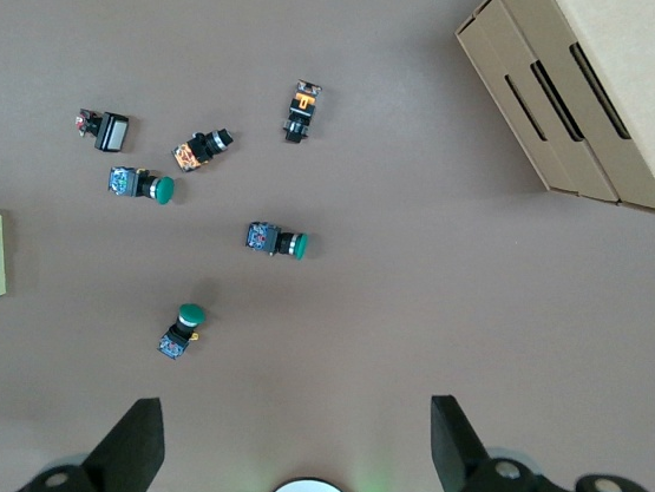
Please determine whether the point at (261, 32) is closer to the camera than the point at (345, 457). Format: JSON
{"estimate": true}
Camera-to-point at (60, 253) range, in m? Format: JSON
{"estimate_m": 0.662}
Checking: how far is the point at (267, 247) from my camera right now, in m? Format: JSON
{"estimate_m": 0.614}
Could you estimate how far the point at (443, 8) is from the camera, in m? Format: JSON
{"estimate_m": 0.567}
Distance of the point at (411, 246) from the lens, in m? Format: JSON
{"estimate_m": 0.636}
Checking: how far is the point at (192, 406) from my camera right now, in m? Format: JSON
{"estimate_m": 0.706}
